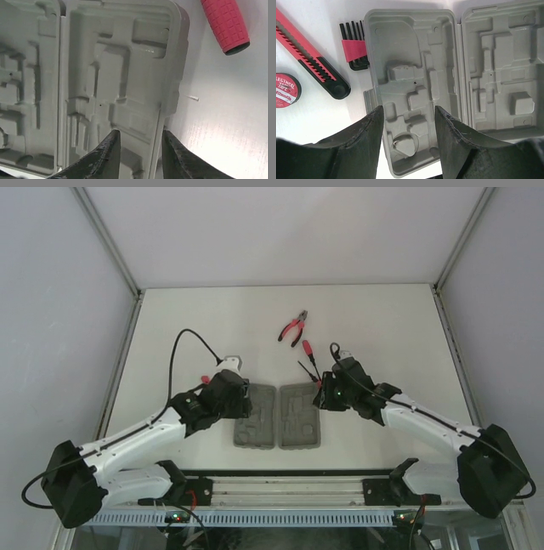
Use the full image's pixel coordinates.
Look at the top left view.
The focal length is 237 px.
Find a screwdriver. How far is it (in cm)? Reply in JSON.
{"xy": [222, 4], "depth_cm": 16.3}
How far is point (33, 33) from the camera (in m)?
0.257
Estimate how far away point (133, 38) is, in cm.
19.5
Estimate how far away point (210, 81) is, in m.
0.198
